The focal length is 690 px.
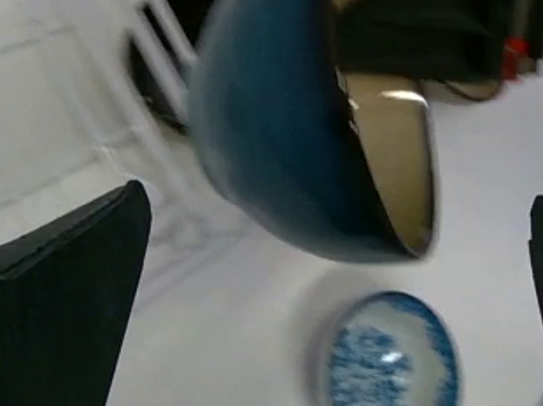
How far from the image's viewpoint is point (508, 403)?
0.60m

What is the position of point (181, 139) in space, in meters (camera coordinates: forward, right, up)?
(0.494, -0.062, 0.046)

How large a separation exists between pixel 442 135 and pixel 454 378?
0.23 metres

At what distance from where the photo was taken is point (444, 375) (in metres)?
0.51

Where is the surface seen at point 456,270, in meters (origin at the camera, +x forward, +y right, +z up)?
(0.605, 0.164, -0.060)

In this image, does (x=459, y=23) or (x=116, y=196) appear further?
(x=459, y=23)

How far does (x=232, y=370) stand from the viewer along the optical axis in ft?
1.58

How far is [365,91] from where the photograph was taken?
0.924 feet

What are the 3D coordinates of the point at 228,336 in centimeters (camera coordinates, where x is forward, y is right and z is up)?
(48.5, -2.7, -9.0)

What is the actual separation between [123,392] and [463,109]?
0.40 metres

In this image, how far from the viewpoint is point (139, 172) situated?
47.6 centimetres

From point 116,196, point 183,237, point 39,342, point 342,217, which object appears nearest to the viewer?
point 39,342

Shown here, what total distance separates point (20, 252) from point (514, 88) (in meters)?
0.68

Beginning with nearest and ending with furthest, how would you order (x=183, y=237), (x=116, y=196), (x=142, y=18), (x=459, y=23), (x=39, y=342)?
(x=39, y=342)
(x=116, y=196)
(x=459, y=23)
(x=142, y=18)
(x=183, y=237)

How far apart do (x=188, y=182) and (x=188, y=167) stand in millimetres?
11

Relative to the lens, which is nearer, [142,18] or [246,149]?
[246,149]

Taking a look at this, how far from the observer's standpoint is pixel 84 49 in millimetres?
474

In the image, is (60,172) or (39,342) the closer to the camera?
(39,342)

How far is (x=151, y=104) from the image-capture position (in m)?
0.44

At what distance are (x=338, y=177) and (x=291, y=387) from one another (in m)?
0.34

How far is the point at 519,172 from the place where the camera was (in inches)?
26.68

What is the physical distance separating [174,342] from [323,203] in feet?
0.95

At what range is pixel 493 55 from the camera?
26.4cm
